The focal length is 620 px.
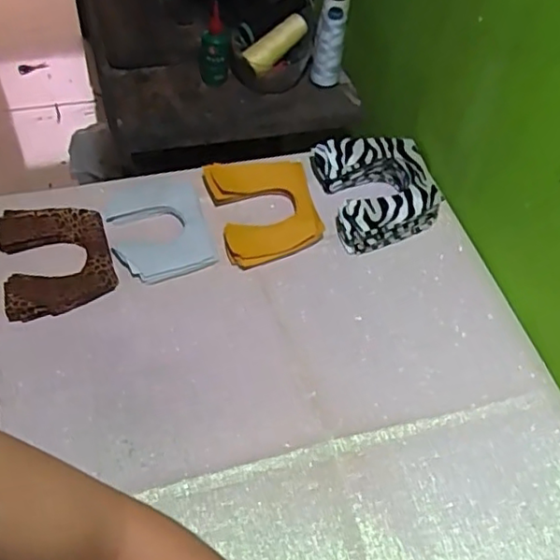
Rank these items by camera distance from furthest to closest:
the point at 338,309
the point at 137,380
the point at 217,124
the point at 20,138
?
the point at 20,138 → the point at 217,124 → the point at 338,309 → the point at 137,380

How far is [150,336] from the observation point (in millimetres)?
709

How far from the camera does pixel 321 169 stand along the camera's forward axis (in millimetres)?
841

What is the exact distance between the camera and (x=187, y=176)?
0.853 meters

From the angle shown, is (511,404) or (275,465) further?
(511,404)

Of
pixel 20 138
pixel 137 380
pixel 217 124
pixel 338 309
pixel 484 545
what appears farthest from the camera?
pixel 20 138

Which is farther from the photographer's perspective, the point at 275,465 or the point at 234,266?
the point at 234,266

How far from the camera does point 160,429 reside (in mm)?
636

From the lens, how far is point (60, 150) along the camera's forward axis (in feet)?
7.200

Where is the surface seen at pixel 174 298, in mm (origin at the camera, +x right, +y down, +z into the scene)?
(-129, 23, 745)

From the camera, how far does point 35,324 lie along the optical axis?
695mm

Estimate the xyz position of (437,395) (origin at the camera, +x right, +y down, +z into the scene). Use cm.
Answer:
(17.3, 12.9, 68.3)

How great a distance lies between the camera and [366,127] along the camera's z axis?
0.991 metres

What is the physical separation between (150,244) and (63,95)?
1.628 m

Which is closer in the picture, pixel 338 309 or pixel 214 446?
pixel 214 446

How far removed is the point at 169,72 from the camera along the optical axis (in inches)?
40.68

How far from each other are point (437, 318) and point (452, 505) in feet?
0.756

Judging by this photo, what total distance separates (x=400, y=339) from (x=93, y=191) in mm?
435

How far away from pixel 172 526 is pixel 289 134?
0.723 meters

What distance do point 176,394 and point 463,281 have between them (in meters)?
0.389

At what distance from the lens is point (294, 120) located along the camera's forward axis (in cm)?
99.4

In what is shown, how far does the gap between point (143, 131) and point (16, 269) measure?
0.348 m

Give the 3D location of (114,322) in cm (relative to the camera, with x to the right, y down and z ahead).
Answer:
(-19.5, 5.0, 71.3)
